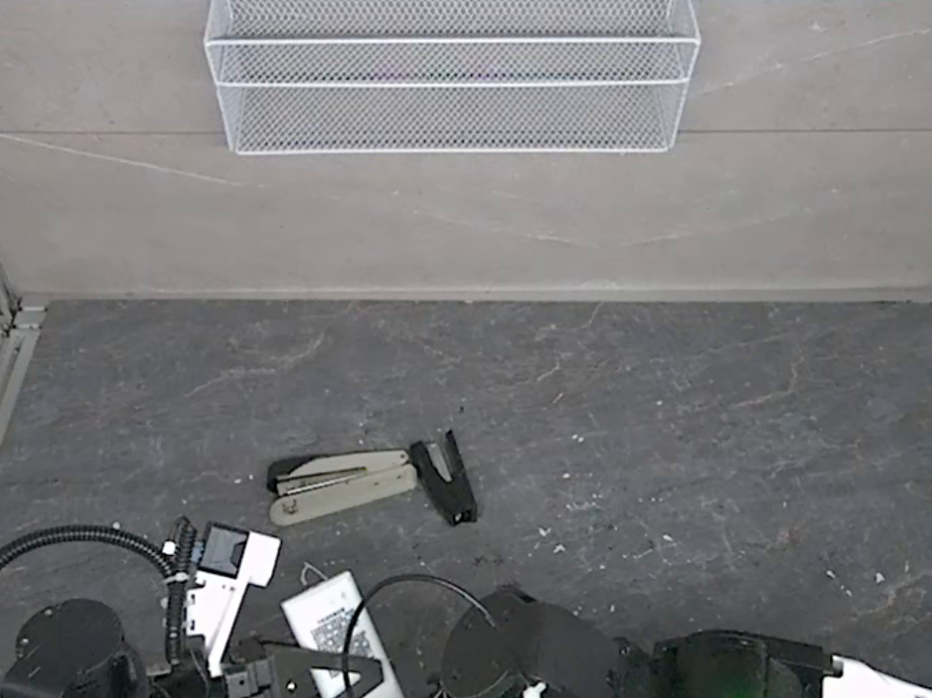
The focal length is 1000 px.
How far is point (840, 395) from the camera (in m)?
1.14
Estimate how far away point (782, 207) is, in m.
1.16
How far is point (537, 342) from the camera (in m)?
1.19
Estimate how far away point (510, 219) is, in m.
1.18
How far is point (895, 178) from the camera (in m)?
1.14
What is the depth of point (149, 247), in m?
1.21
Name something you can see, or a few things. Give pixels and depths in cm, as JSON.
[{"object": "white wire mesh basket", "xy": [589, 70], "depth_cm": 89.9}]
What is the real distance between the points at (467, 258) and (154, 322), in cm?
38.7
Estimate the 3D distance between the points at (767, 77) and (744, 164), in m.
0.12
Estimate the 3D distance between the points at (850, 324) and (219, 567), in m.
0.89
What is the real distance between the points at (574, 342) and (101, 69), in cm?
59.8
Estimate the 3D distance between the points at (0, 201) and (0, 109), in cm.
12.6
